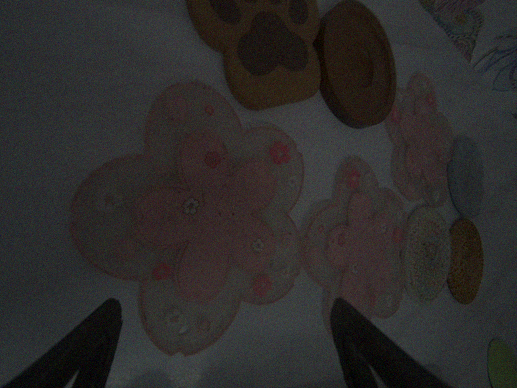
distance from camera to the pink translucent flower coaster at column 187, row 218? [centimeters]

13.6

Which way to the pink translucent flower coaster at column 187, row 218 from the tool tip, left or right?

left

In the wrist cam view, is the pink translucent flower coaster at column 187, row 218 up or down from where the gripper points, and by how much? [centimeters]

up 1.1

